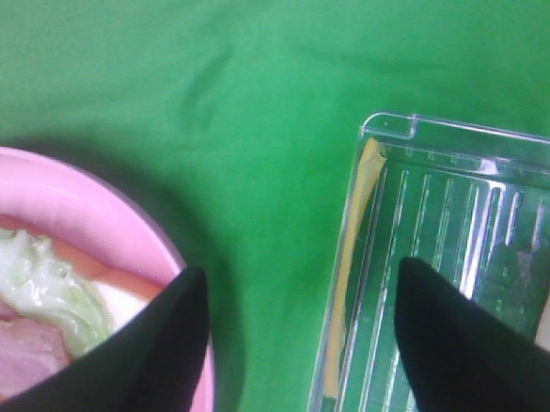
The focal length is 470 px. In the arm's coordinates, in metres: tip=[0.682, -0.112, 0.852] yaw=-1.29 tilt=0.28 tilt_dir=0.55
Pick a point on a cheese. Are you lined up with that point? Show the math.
Cheese: pixel (349, 248)
Going straight down, the gripper lands at: (306, 216)
Offset right in the image ≈ 0.021 m
Offset up in the image ≈ -0.013 m
Image right, in the arm's axes = (cos(yaw), sin(yaw)) = (cos(-1.29), sin(-1.29)) = (0.277, -0.961)
Image up, in the arm's axes = (-sin(yaw), cos(yaw)) = (0.961, 0.277)
Move = offset right * image right + offset up * image up = 0.021 * (0.277, -0.961) + (-0.013) * (0.961, 0.277) = (-0.007, -0.024) m
Goal = tip + move = (0.682, -0.112) + (-0.007, -0.024) = (0.675, -0.136) m
Distance to move = sqrt((-0.007)^2 + (-0.024)^2) = 0.025 m
Lined up (within 0.02 m)? 0.025 >= 0.02, so no
